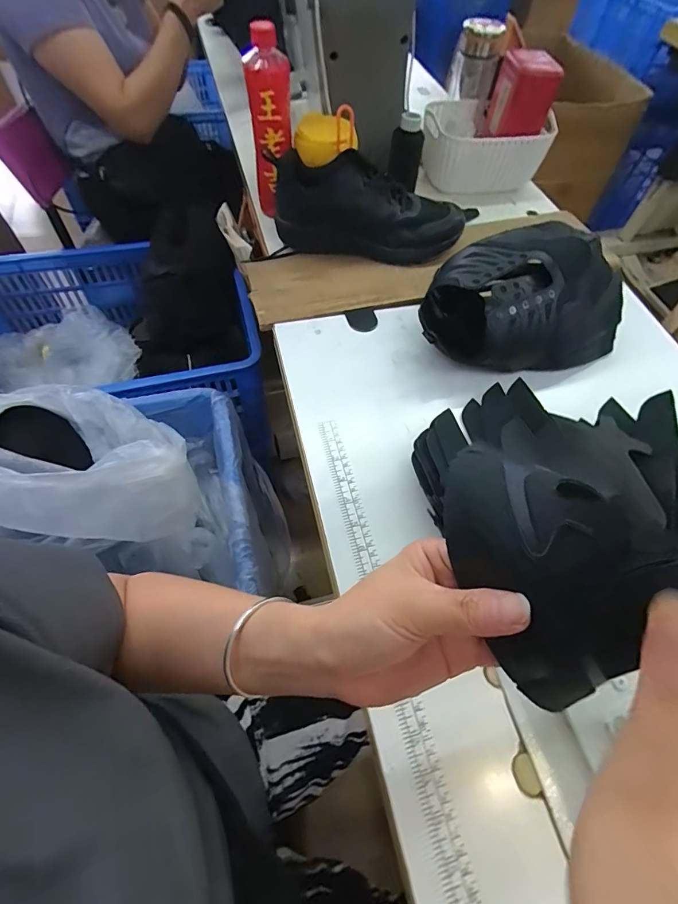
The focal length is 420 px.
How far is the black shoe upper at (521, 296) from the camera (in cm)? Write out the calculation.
Edges: (421, 303), (623, 303)
Real size parallel to the image plane ~ 24.6 cm
Size in pixels = 623 - 421 = 202 px
Distance = focal length * real size / size in pixels = 420 * 24.6 / 202 = 51.1 cm
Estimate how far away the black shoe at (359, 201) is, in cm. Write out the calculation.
Edges: (276, 195), (467, 219)
Real size parallel to the image plane ~ 28.3 cm
Size in pixels = sqrt((467 - 276)**2 + (219 - 195)**2) = 193 px
Distance = focal length * real size / size in pixels = 420 * 28.3 / 193 = 61.6 cm
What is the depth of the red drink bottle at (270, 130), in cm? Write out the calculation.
Edges: (264, 19), (271, 218)
Real size parallel to the image plane ~ 29.3 cm
Size in pixels = sqrt((271 - 264)**2 + (218 - 19)**2) = 199 px
Distance = focal length * real size / size in pixels = 420 * 29.3 / 199 = 61.8 cm
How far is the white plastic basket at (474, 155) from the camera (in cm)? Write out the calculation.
Edges: (423, 131), (557, 131)
Real size parallel to the image plane ~ 24.5 cm
Size in pixels = 557 - 423 = 134 px
Distance = focal length * real size / size in pixels = 420 * 24.5 / 134 = 76.8 cm
